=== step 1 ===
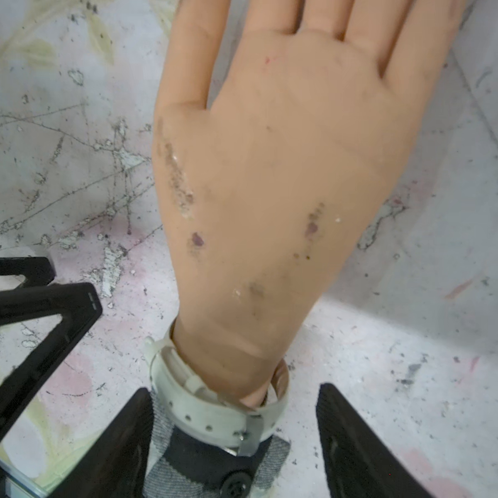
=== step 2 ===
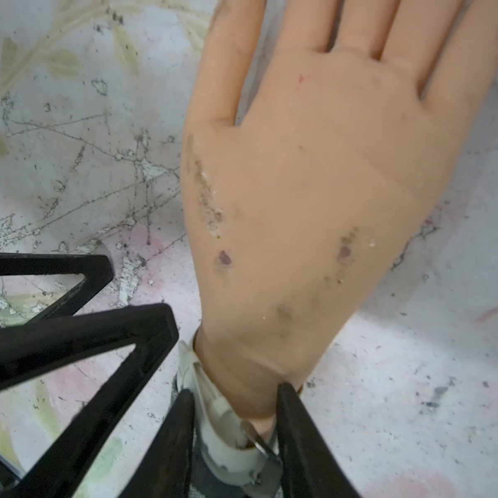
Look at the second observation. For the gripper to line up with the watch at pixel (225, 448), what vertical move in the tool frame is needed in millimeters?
down by 5 mm
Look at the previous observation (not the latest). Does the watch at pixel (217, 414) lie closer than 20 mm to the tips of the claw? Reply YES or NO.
YES
